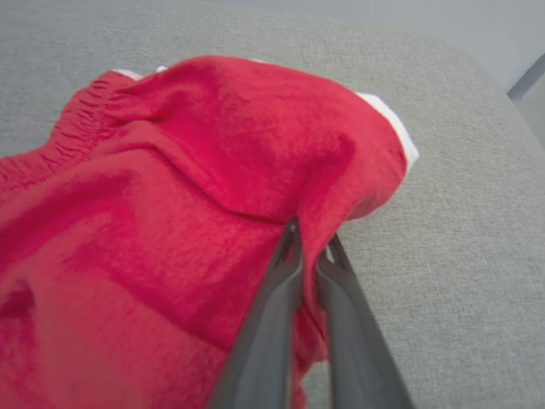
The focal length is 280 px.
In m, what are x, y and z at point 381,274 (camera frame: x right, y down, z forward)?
(0.062, 0.040, 0.154)

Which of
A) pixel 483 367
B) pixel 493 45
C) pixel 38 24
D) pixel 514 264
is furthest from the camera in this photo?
pixel 493 45

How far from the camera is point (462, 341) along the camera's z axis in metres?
0.140

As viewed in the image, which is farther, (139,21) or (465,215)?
(139,21)

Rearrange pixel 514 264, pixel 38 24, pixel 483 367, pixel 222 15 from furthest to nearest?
1. pixel 222 15
2. pixel 38 24
3. pixel 514 264
4. pixel 483 367

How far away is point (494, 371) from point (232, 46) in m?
0.292

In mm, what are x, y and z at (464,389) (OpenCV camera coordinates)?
(96, 94, 129)

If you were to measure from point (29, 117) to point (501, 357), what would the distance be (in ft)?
1.002

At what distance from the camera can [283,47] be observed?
25.1 centimetres

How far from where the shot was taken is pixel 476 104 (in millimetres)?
244

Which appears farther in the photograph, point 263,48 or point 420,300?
point 263,48

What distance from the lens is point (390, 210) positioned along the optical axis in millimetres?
174

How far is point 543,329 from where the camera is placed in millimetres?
146

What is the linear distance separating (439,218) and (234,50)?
0.210m

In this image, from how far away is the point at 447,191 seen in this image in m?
0.188

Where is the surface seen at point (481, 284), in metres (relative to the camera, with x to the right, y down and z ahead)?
(0.126, 0.049, 0.157)

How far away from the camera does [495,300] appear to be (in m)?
0.153

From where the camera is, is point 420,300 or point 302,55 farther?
point 302,55

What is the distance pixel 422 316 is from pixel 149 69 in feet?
0.805

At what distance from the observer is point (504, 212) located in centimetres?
18.4

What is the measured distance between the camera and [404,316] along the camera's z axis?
0.473ft

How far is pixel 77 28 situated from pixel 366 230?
0.893 ft
